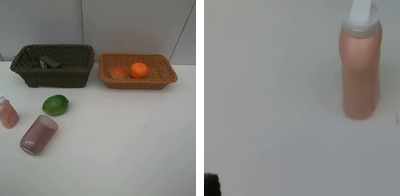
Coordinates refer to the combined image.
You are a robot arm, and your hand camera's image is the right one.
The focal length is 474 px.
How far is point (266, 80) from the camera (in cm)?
44.1
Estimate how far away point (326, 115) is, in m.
0.415
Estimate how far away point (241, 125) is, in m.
0.412
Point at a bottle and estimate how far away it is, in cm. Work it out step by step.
Location: (360, 68)
Edges: (340, 54), (379, 57)
Size in pixels = sqrt((379 - 340)^2 + (57 - 54)^2) = 39 px
Physical size: about 3.0 cm
Distance = focal length * physical size / size in pixels = 474 * 3.0 / 39 = 36.5 cm
